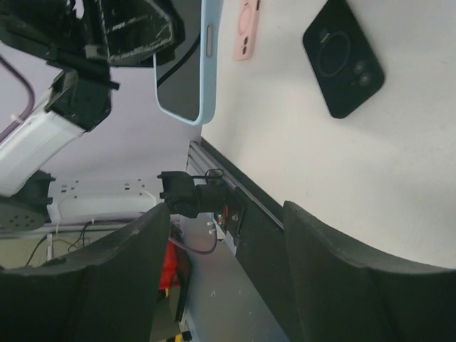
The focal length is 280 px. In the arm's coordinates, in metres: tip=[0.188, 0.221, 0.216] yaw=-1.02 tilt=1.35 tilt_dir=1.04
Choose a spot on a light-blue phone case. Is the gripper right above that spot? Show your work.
Light-blue phone case: pixel (208, 96)
Where the gripper would land: (442, 209)
Gap right in the picture ≈ -0.015 m
Gap up in the picture ≈ 0.069 m
Picture right, in the arm's axes = (cos(yaw), sin(yaw)) = (cos(-1.02), sin(-1.02)) = (0.523, -0.852)
Picture up, in the arm's axes = (-sin(yaw), cos(yaw)) = (0.852, 0.523)
Move = gap right × picture right + gap up × picture up = -0.015 × (0.523, -0.852) + 0.069 × (0.852, 0.523) = (0.051, 0.049) m
Target = tip + move = (0.188, 0.221) + (0.051, 0.049) = (0.239, 0.270) m
Distance to move = √(0.051² + 0.049²) = 0.071 m
Lined up (within 0.02 m)? 0.071 ≥ 0.02, so no
